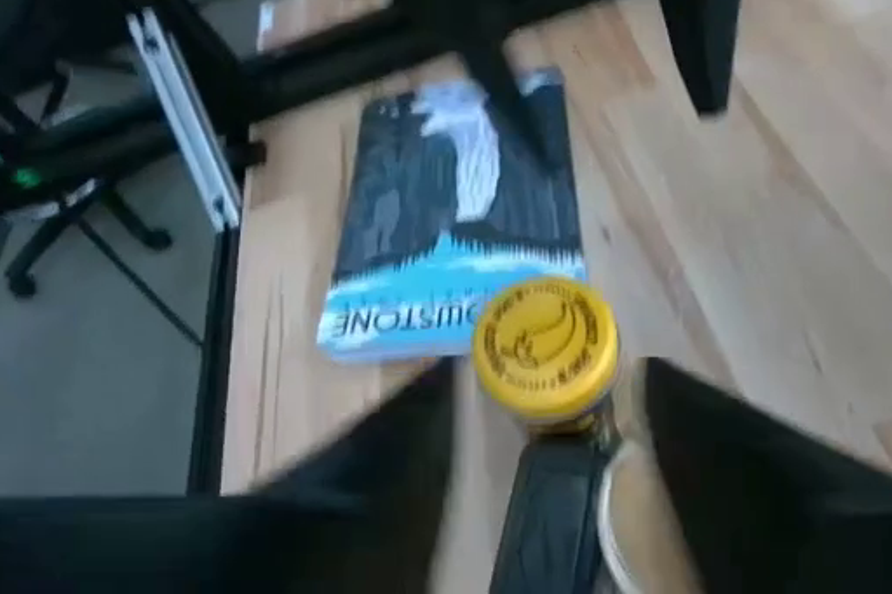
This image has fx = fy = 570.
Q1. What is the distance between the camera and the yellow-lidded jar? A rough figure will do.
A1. Close to 18 centimetres.

